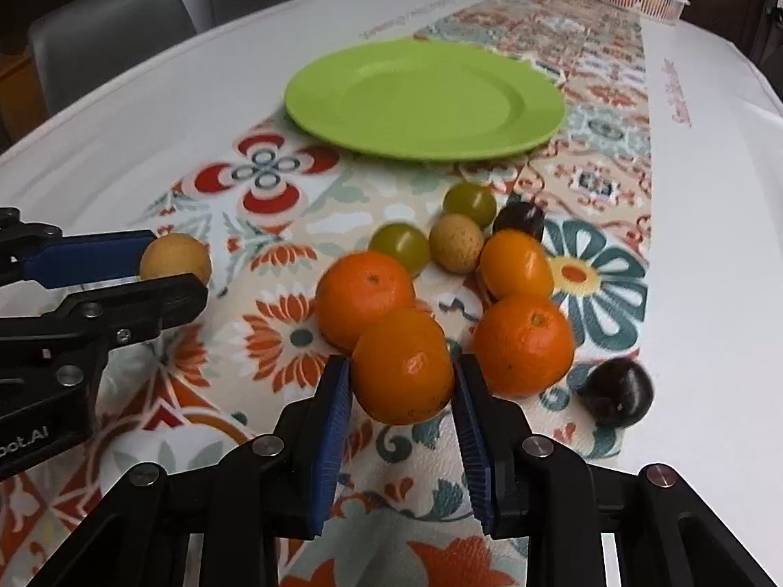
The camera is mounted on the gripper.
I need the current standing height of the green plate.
I'd say 20 millimeters.
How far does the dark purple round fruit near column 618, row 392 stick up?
I'd say 22 millimeters.
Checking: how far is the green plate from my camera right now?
Depth: 319 millimeters.
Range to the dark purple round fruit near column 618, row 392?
Around 136 millimeters.
